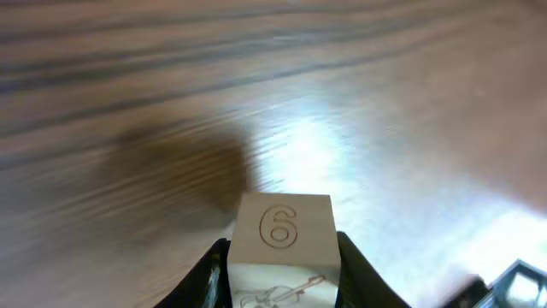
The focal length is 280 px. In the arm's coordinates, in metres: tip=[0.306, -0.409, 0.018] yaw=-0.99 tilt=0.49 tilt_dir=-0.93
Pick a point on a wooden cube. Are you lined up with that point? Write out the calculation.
Wooden cube: pixel (282, 235)
Spot straight below the gripper: (242, 212)
Gap right in the image ~ -0.004 m
Gap up in the image ~ 0.019 m (measured in the arm's xy plane; from this camera angle, the point appears below the landing spot)
Image right, in the arm's axes = (cos(yaw), sin(yaw)) = (cos(-0.99), sin(-0.99)) = (0.549, -0.836)
Image up, in the arm's axes = (-sin(yaw), cos(yaw)) = (0.836, 0.549)
Move = gap right * image right + gap up * image up = -0.004 * (0.549, -0.836) + 0.019 * (0.836, 0.549) = (0.014, 0.014) m
Goal = tip + move = (0.306, -0.409) + (0.014, 0.014) = (0.320, -0.395) m
Distance to move = sqrt(0.014**2 + 0.014**2) = 0.01980 m
Lined up (within 0.02 m)? 0.01980 < 0.02, so yes
